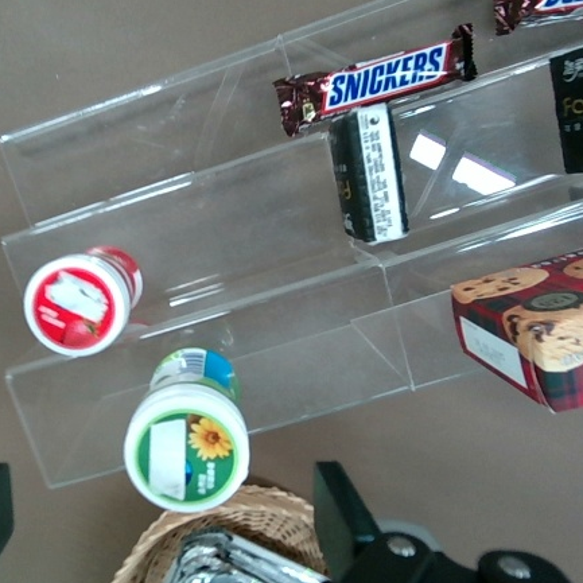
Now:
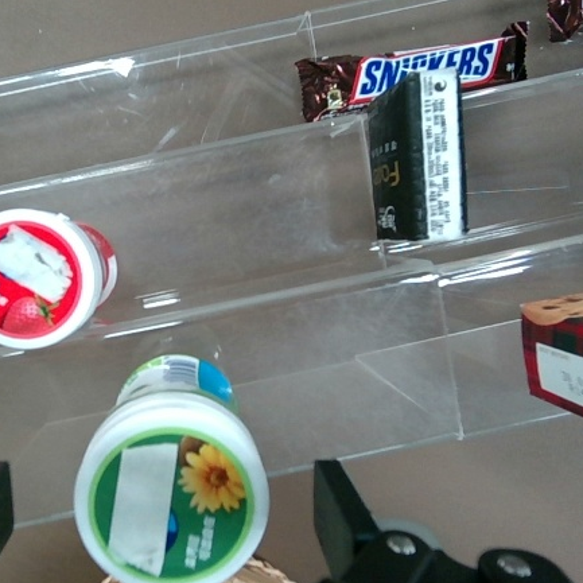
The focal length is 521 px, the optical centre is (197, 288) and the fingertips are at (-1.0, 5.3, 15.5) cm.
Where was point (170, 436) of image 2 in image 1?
[179, 414]
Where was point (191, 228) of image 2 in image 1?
[197, 239]
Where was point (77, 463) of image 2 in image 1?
[125, 433]
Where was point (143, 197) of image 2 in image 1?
[156, 219]
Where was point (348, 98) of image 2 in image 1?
[320, 109]
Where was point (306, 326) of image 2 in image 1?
[284, 318]
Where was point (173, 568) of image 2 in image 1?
[191, 495]
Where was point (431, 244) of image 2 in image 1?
[380, 243]
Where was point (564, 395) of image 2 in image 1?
[478, 355]
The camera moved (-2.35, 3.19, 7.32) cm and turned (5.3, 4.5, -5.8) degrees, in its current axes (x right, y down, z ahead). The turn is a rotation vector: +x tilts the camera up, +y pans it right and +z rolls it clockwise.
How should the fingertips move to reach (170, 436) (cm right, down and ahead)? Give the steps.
In image 1: (179, 414)
Lens distortion: small
Without the rotation = (179, 414) rotated by (-5.3, -4.5, 5.8) degrees = (121, 463)
Disparity in x = 121 − 170 = -49 px
Pixels from centre = 121 − 197 = -76 px
Depth = (focal length × move right − pixels from centre × move ahead) / disparity = (521 × (-2.35) − (-76) × 7.32) / (-49) = (-1224.35 − (-556.32)) / (-49) = -668.03 / (-49) = 13.6 cm
Right of the camera = (x − centre x) × depth / focal length = (170 − 197) × 13.6 / 521 = -0.7 cm
Down from the camera = (y − centre y) × depth / focal length = (436 − 288) × 13.6 / 521 = 3.9 cm
Offset = (right, down, depth) − fingertips = (-0.7, 3.9, 13.6) − (-1.0, 5.3, 15.5) = (0.3, -1.4, -1.9) cm
If I closed now, would that point be between the fingertips? maybe
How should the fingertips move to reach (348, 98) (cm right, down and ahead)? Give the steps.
In image 1: (320, 109)
Lens distortion: small
Without the rotation = (320, 109) rotated by (-5.3, -4.5, 5.8) degrees = (289, 174)
Disparity in y = 174 − 98 = 76 px
Pixels from centre = 174 − 288 = -114 px
Depth = (focal length × move down − pixels from centre × move ahead) / disparity = (521 × 3.19 − (-114) × 7.32) / 76 = (1661.99 − (-834.48)) / 76 = 2496.47 / 76 = 32.8 cm
Right of the camera = (x − centre x) × depth / focal length = (348 − 197) × 32.8 / 521 = 9.5 cm
Down from the camera = (y − centre y) × depth / focal length = (98 − 288) × 32.8 / 521 = -12.0 cm
Offset = (right, down, depth) − fingertips = (9.5, -12.0, 32.8) − (-1.0, 5.3, 15.5) = (10.5, -17.3, 17.3) cm
If I closed now, would that point be between the fingertips? no
